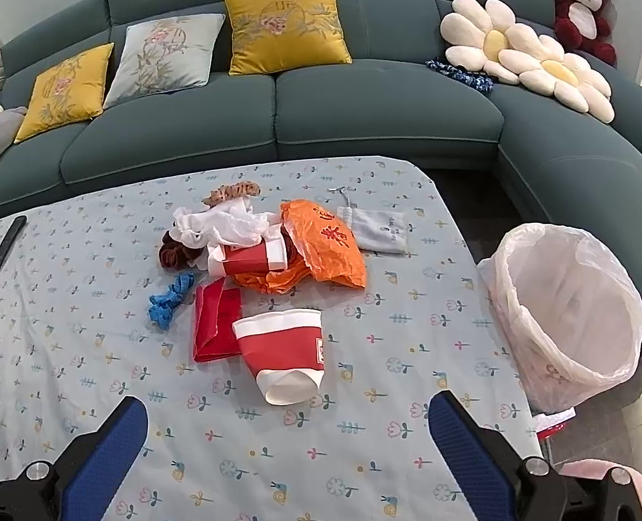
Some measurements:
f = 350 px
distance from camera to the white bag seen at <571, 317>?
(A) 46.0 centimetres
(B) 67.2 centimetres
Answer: A
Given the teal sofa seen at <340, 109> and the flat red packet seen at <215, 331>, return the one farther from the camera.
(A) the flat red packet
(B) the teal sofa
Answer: B
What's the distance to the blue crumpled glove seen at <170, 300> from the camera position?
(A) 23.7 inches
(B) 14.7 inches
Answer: B
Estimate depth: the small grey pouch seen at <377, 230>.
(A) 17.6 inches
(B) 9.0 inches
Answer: A
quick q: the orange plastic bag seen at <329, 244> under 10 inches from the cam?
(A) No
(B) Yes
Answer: A
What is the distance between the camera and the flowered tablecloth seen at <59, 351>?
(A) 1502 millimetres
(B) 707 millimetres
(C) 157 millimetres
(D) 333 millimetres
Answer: D
